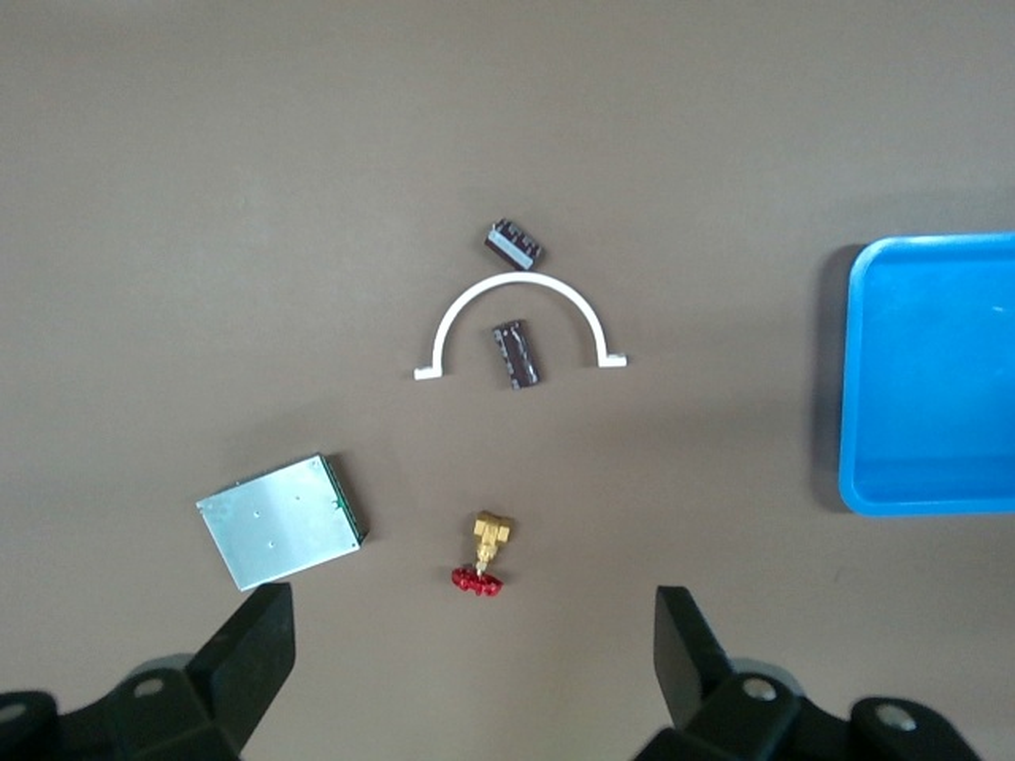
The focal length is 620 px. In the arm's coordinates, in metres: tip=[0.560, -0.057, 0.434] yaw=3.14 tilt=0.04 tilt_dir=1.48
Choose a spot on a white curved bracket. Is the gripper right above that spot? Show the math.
White curved bracket: pixel (608, 360)
Spot straight below the gripper: (504, 395)
Offset right in the picture ≈ 0.099 m
Offset up in the picture ≈ 0.034 m
Picture right, in the arm's axes = (cos(yaw), sin(yaw)) = (cos(3.14), sin(3.14)) = (-1.000, 0.002)
Picture up, in the arm's axes = (-sin(yaw), cos(yaw)) = (-0.002, -1.000)
Move = offset right · picture right + offset up · picture up = 0.099 · (-1.000, 0.002) + 0.034 · (-0.002, -1.000) = (-0.099, -0.034) m
Target = tip + move = (0.560, -0.057) + (-0.099, -0.034) = (0.461, -0.091) m
Length of the move = √((-0.099)² + (-0.034)²) = 0.105 m
Lined up (within 0.02 m)? 0.105 ≥ 0.02, so no
